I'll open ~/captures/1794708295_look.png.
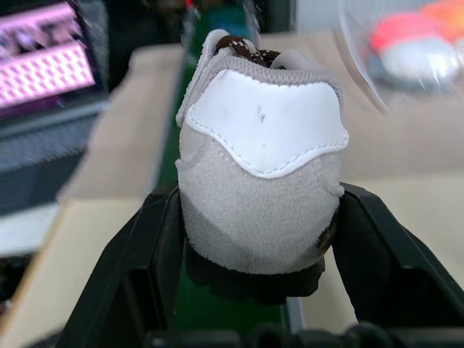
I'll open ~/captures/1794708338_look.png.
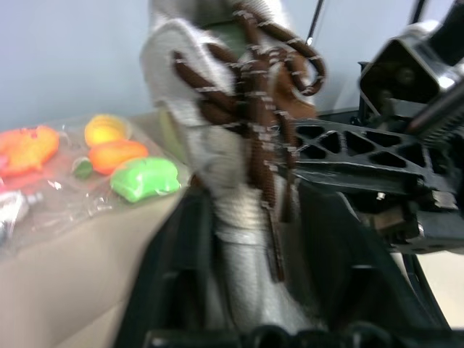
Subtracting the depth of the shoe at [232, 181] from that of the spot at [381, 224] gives 34mm.
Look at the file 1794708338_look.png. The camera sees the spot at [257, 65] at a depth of 79mm.
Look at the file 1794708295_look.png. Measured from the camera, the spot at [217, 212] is 80mm away.
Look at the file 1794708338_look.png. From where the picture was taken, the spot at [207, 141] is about 82mm away.
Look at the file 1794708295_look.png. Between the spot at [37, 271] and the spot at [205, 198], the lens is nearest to the spot at [205, 198].
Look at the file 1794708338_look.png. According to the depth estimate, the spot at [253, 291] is 77mm from the camera.
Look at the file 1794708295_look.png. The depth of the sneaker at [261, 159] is 76mm.
